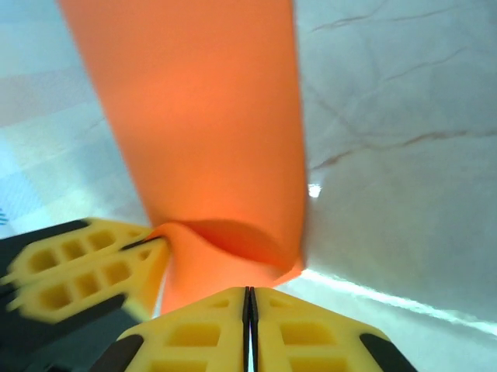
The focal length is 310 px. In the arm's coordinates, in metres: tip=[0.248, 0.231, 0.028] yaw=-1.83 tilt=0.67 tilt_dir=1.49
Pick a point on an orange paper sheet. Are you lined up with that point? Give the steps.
Orange paper sheet: pixel (194, 77)
Going straight down, the gripper lands at: (282, 266)
Offset right in the picture ≈ -0.036 m
Offset up in the picture ≈ 0.058 m
Picture right, in the arm's axes = (cos(yaw), sin(yaw)) = (cos(-1.83), sin(-1.83)) = (-0.256, -0.967)
Picture up, in the arm's axes = (-sin(yaw), cos(yaw)) = (0.967, -0.256)
Move = offset right × picture right + offset up × picture up = -0.036 × (-0.256, -0.967) + 0.058 × (0.967, -0.256) = (0.065, 0.020) m
Target = tip + move = (0.248, 0.231) + (0.065, 0.020) = (0.313, 0.251) m
Distance to move = √(0.065² + 0.020²) = 0.068 m
Lined up (within 0.02 m)? 0.068 ≥ 0.02, so no
